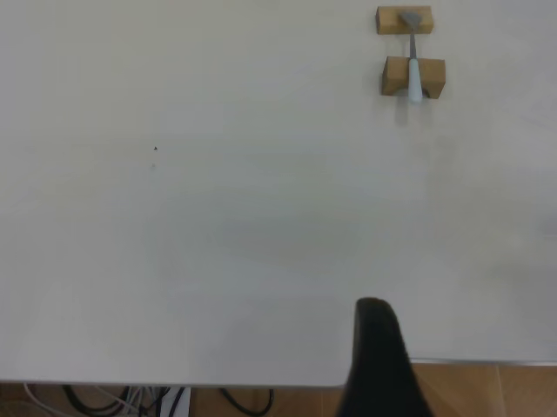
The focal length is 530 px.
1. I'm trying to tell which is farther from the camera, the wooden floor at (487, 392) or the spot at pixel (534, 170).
the wooden floor at (487, 392)
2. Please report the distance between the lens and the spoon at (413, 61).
55.2 cm
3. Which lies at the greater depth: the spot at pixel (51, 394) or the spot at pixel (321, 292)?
the spot at pixel (51, 394)
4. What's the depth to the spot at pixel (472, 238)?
49.7 cm
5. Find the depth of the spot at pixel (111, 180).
52.6 cm
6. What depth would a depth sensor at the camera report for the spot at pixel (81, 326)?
46.2 cm
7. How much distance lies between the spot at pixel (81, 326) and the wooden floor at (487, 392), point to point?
121.3 cm
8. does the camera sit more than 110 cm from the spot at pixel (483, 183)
nope
